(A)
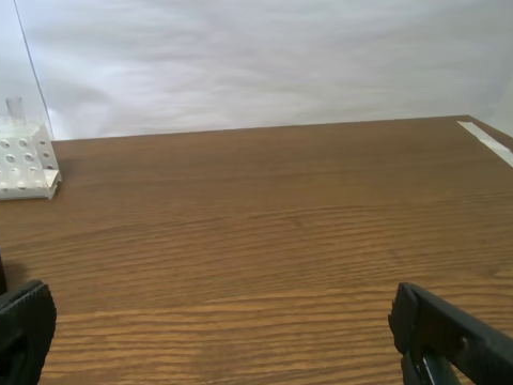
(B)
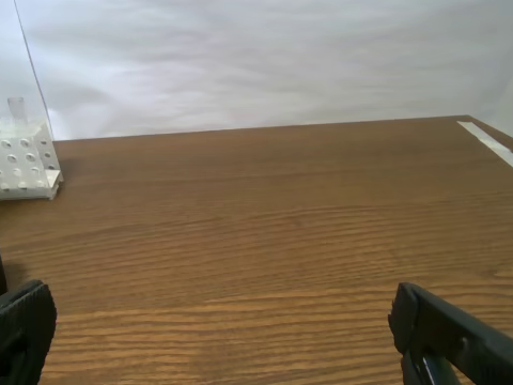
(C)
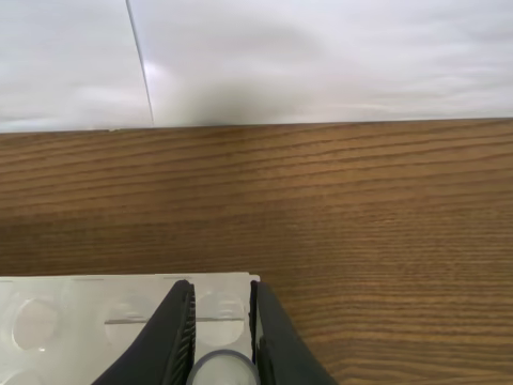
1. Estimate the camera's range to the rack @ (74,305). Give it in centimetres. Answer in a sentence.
The distance from the camera to the rack @ (74,305) comes out to 11.2 centimetres.
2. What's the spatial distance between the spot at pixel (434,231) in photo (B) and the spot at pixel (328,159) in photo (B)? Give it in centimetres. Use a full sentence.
Measured in 3D, the distance from the spot at pixel (434,231) in photo (B) to the spot at pixel (328,159) in photo (B) is 18.7 centimetres.
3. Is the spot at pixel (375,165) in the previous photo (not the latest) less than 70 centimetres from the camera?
Yes
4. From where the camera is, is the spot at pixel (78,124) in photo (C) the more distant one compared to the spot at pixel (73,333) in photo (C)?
Yes
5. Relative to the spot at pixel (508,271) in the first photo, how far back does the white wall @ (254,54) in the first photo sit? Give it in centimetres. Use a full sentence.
From the camera, the white wall @ (254,54) in the first photo is more distant than the spot at pixel (508,271) in the first photo by 21.5 centimetres.
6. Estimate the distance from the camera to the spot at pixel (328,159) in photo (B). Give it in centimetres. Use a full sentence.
The z-distance from the camera to the spot at pixel (328,159) in photo (B) is 54.2 centimetres.
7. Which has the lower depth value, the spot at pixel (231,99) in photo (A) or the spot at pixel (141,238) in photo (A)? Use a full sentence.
Between the spot at pixel (141,238) in photo (A) and the spot at pixel (231,99) in photo (A), the nearer to the camera turns out to be the spot at pixel (141,238) in photo (A).
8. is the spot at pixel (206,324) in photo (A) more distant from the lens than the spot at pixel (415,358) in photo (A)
Yes
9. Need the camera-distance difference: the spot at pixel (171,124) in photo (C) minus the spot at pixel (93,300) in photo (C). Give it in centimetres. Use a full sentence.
The spot at pixel (171,124) in photo (C) is farther from the camera than the spot at pixel (93,300) in photo (C) by 15.2 centimetres.
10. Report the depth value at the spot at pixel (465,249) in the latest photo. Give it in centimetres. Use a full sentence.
In camera coordinates, the spot at pixel (465,249) in the latest photo has a depth of 24.5 centimetres.
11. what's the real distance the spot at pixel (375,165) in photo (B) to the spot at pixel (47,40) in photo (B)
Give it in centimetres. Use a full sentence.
Taking depth into account, the spot at pixel (375,165) in photo (B) and the spot at pixel (47,40) in photo (B) are 52.5 centimetres apart.
